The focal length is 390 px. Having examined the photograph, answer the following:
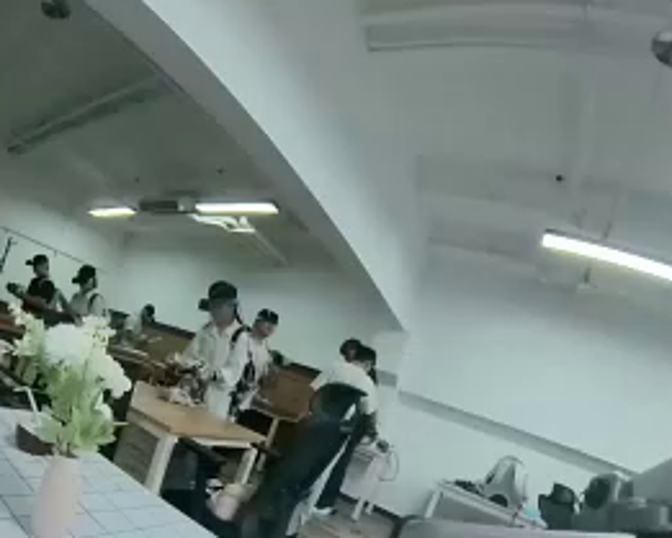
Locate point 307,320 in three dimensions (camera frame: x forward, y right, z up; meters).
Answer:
(4.871, -0.337, -0.624)

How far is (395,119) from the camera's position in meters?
3.296

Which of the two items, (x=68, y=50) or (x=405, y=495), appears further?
(x=405, y=495)

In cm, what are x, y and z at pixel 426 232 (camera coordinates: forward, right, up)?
(466.3, 100.7, 41.6)

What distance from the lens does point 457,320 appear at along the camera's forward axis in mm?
4497

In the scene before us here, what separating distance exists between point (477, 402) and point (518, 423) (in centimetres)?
48.4

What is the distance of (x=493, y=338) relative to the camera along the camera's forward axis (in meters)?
4.336

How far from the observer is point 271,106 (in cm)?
191.9

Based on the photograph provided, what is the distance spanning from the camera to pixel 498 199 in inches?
151.47

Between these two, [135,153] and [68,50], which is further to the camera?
[135,153]

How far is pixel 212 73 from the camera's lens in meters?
1.525

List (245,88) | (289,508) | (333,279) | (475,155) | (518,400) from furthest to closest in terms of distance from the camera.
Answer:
(333,279) > (518,400) > (475,155) > (245,88) > (289,508)

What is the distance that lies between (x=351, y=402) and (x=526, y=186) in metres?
2.926

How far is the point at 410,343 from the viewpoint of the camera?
447.8 cm

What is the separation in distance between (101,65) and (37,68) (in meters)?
0.735

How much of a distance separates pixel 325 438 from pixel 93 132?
14.878ft

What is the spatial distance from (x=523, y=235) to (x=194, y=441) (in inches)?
153.05

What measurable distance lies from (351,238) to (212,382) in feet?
4.563

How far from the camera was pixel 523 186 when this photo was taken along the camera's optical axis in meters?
3.568

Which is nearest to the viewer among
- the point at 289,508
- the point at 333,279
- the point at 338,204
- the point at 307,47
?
the point at 289,508

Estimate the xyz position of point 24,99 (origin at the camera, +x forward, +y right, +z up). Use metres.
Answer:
(3.513, -3.185, 2.166)

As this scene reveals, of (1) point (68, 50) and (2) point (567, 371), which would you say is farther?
(2) point (567, 371)

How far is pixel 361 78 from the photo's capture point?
280.5 centimetres
